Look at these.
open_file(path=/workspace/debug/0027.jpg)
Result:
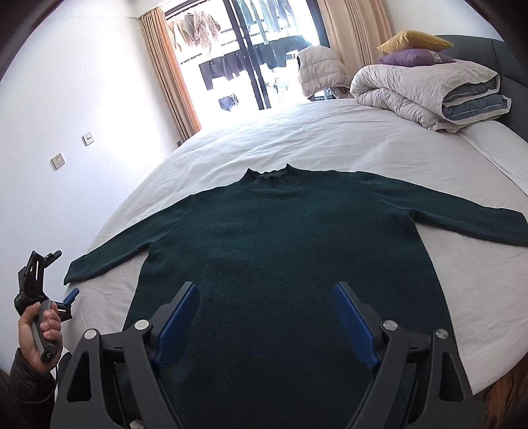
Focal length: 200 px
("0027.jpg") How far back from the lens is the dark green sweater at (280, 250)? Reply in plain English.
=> 297 millimetres, roughly.
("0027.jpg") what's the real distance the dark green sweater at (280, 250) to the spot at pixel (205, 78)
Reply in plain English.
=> Around 3833 millimetres, point to point.
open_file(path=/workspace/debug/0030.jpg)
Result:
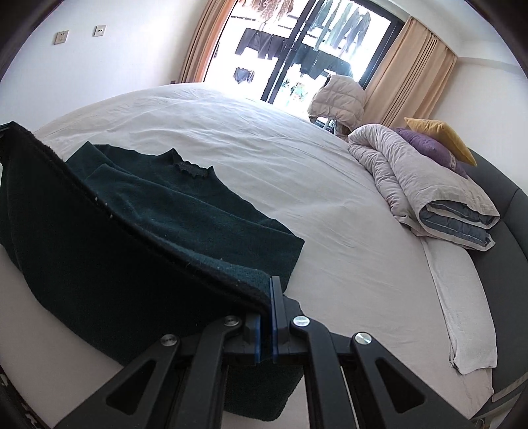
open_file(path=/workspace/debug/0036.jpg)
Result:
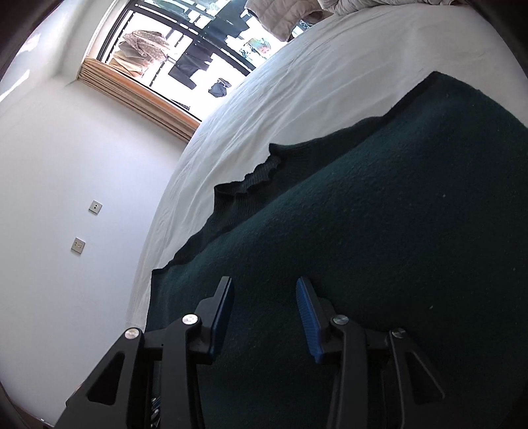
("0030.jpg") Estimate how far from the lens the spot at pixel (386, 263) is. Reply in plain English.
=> Roughly 458 millimetres.
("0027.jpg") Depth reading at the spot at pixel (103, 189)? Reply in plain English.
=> The depth is 1172 millimetres.
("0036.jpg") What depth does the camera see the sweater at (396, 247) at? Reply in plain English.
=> Close to 84 millimetres.
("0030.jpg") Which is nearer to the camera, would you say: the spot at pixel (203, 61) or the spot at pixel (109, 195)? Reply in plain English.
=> The spot at pixel (109, 195) is nearer the lens.
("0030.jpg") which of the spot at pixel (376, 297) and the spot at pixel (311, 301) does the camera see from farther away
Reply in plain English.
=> Looks like the spot at pixel (376, 297).
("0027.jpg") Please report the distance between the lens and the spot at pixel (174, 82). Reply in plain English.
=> Estimated at 1768 millimetres.
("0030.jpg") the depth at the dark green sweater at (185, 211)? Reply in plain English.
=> Looks like 293 millimetres.
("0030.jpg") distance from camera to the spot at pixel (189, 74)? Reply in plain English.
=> Close to 1757 millimetres.
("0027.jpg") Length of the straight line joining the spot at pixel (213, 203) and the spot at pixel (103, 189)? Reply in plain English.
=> Just about 1358 millimetres.
